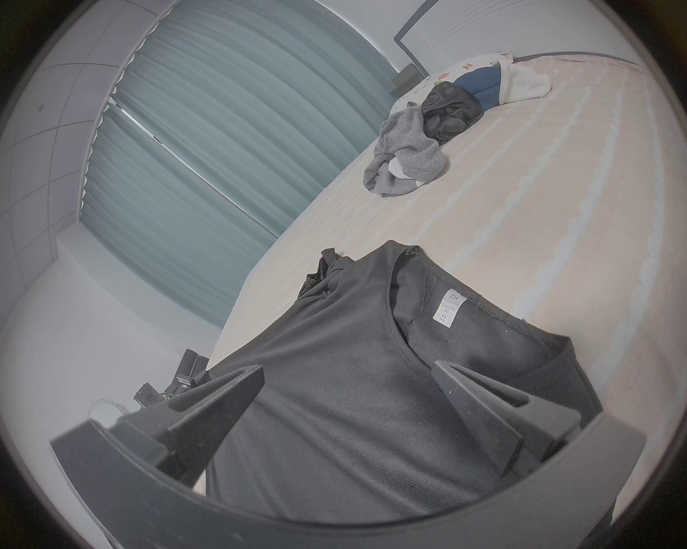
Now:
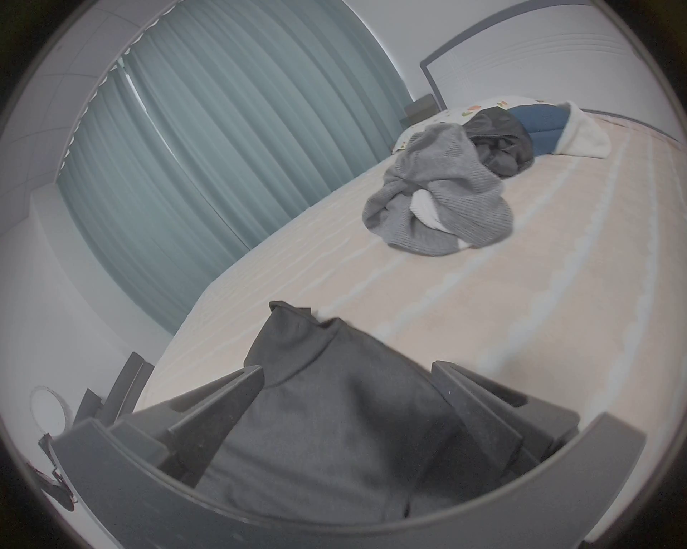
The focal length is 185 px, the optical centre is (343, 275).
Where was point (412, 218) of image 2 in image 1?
[391, 175]
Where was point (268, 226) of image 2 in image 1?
[290, 212]
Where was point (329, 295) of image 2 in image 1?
[348, 232]
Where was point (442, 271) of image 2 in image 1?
[407, 200]
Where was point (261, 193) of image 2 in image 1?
[279, 184]
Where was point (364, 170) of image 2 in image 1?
[366, 146]
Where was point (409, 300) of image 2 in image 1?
[390, 218]
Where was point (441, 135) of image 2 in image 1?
[398, 120]
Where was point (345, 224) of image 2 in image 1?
[354, 192]
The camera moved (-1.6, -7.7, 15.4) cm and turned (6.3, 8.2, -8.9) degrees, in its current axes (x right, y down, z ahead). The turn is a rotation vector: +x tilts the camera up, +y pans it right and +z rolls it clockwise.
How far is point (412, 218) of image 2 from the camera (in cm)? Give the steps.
In image 1: (391, 175)
Lens distortion: too large to triangulate
Depth by eye: about 22.3 cm
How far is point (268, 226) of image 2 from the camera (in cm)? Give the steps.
In image 1: (290, 212)
Lens distortion: small
Corrected for the turn = (290, 212) rotated by (-6.3, -8.2, 8.9) degrees = (272, 222)
Parallax in x = 272 - 268 = 4 px, too small to triangulate
Depth by eye: about 132.0 cm
